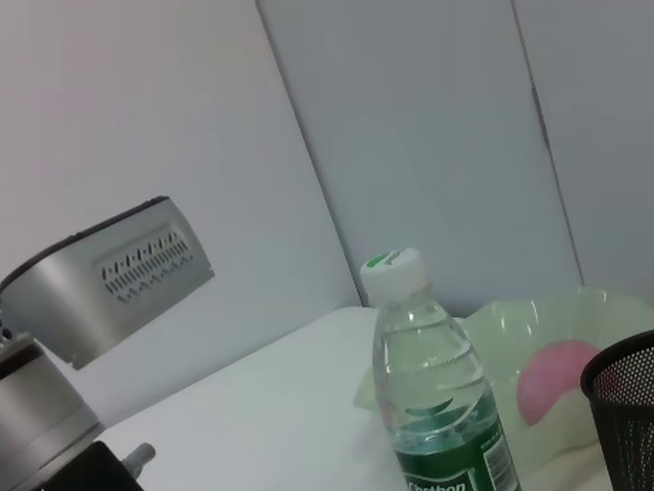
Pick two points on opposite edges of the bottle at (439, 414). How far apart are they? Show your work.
Actual span ≈ 5.7 cm
Edge pixels: (387, 430), (492, 398)
Span in pixels = √((492 − 387)² + (430 − 398)²) = 110 px
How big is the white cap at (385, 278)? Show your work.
Actual span ≈ 3.2 cm
Edge pixels: (364, 286), (424, 266)
Span in pixels = √((424 − 364)² + (286 − 266)²) = 63 px
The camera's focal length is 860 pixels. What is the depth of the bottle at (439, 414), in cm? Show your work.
Depth = focal length × actual span / span in pixels = 860 × 5.7 / 110 = 44.6 cm
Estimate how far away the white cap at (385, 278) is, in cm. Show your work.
Depth = focal length × actual span / span in pixels = 860 × 3.2 / 63 = 43.7 cm
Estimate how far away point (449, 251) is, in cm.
86.1
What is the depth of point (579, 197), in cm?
68.3
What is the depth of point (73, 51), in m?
0.84
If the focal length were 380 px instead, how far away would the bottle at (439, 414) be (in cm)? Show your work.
Depth = focal length × actual span / span in pixels = 380 × 5.7 / 110 = 19.7 cm
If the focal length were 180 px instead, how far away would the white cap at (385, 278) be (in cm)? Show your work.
Depth = focal length × actual span / span in pixels = 180 × 3.2 / 63 = 9.1 cm
